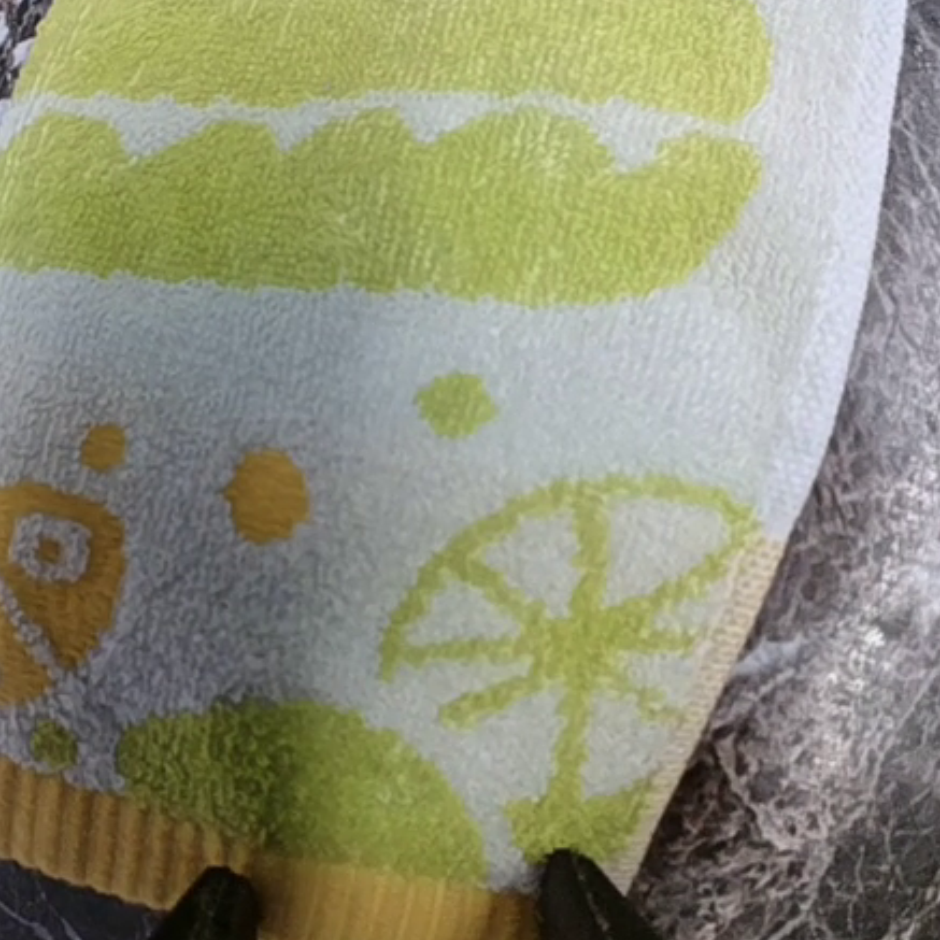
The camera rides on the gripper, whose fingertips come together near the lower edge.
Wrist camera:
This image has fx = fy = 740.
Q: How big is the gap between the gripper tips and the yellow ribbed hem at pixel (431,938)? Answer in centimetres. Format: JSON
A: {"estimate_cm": 0.8}
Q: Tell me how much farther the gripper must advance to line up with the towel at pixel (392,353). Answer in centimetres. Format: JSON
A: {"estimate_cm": 2.3}
